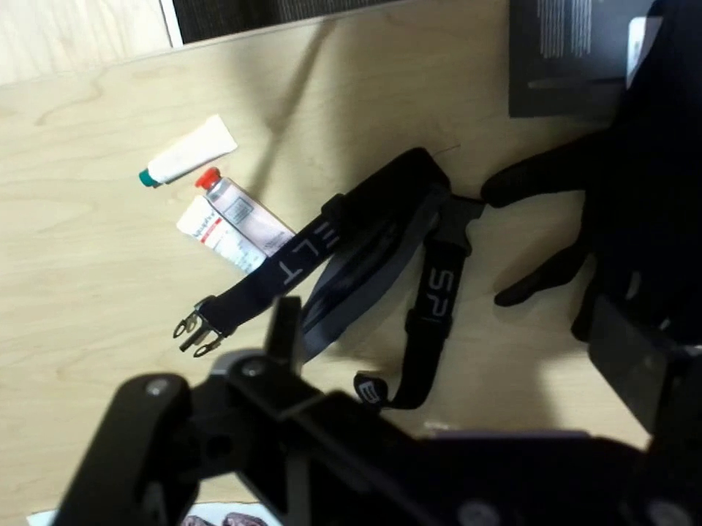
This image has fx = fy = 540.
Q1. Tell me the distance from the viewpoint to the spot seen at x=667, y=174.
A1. 287 mm

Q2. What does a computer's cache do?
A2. It keeps frequently used data close at hand so that it can be accessed faster.

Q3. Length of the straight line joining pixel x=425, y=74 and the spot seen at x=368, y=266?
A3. 126 mm

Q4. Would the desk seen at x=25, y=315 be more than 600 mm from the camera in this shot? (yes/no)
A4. No

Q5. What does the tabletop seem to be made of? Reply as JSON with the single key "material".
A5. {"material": "wood"}

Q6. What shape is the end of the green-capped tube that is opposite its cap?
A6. Flat and straight-edged

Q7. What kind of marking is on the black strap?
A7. Pale printed capital letters

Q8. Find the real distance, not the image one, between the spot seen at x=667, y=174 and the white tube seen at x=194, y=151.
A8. 281 mm

